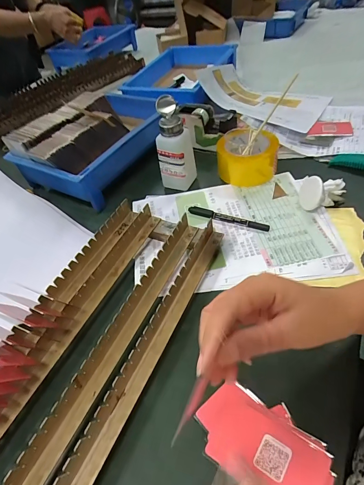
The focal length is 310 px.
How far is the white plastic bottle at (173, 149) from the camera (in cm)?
53.6
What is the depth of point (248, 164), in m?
0.530
